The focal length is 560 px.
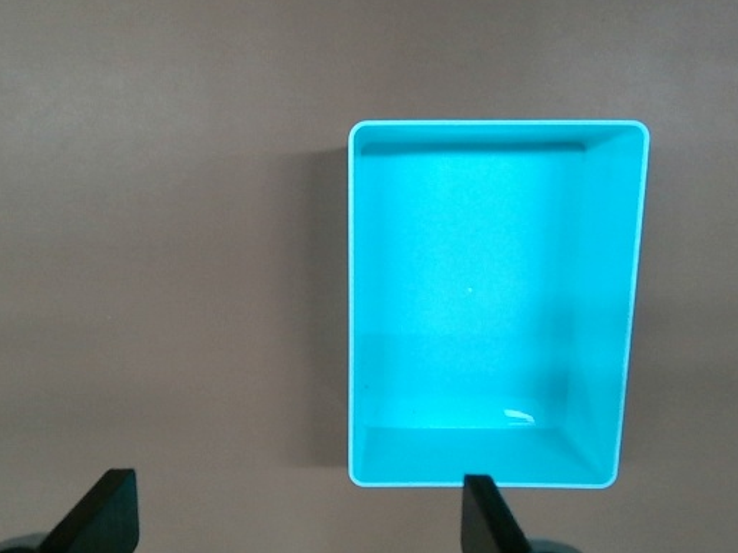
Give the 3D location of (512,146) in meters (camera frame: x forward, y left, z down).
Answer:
(0.541, -0.137, -0.125)

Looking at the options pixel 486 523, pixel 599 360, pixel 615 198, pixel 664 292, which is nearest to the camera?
pixel 486 523

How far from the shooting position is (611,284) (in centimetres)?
49.7

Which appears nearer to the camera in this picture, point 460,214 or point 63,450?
point 460,214

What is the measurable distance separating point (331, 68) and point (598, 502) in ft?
1.738

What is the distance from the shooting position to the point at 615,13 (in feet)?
1.728

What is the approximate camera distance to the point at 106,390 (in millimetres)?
576

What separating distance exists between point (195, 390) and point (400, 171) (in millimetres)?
311

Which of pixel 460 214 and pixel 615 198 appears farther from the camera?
pixel 460 214

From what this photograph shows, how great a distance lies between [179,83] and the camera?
1.733 feet

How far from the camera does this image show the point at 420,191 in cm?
54.7

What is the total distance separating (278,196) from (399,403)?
24.6 cm

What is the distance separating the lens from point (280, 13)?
0.520m

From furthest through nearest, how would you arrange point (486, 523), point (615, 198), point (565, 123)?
point (615, 198) → point (565, 123) → point (486, 523)

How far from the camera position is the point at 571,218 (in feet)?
1.809

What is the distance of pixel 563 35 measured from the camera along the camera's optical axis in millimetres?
529

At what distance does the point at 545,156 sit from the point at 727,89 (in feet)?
0.591

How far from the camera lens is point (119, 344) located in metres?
0.569

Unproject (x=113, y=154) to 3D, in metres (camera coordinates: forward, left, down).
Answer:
(0.537, 0.253, -0.122)

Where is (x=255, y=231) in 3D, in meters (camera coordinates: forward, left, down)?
(0.552, 0.114, -0.045)

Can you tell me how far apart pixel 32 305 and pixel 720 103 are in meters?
0.714

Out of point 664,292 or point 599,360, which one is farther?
point 664,292

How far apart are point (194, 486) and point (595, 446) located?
41.5 centimetres
